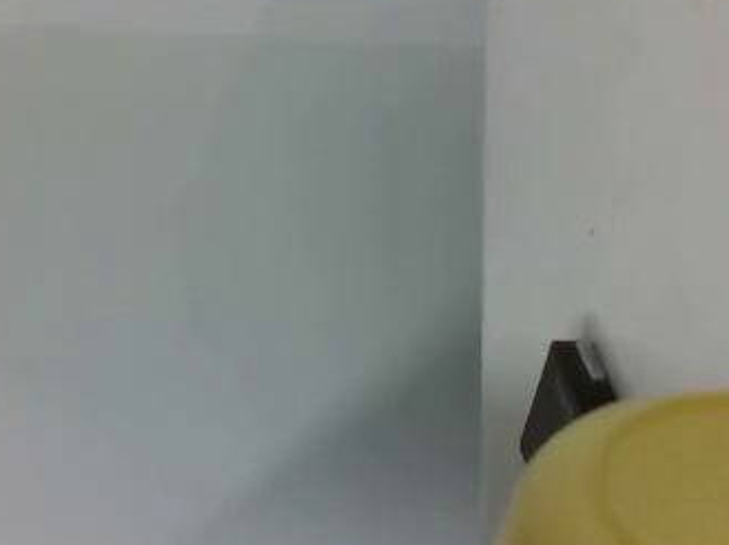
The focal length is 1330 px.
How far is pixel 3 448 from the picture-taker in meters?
1.087

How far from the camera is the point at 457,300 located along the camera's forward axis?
1214 mm

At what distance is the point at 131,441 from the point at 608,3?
51.8 centimetres

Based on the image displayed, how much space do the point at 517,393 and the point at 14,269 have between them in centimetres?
43.1

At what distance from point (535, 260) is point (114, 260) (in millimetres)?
348

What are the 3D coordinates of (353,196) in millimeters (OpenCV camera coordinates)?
(-10, -68, 1184)

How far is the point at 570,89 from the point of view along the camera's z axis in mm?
1040

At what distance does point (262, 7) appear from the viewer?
43.09 inches

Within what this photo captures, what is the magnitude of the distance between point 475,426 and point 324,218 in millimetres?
234

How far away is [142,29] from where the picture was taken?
113.0 centimetres

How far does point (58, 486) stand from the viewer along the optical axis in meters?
1.101

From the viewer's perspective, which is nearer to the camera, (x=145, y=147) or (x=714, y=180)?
(x=714, y=180)

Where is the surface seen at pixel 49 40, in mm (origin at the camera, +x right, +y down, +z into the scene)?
(-259, -192, 1092)

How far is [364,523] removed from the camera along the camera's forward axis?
118.5 centimetres

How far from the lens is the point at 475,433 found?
1210 millimetres

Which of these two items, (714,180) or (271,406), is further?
(271,406)

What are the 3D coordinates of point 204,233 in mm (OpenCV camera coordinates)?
(-136, -34, 1140)

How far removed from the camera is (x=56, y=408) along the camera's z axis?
1100 millimetres

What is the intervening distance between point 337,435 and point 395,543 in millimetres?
111

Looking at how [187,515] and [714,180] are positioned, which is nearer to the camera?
[714,180]

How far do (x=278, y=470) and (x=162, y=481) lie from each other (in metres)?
0.102
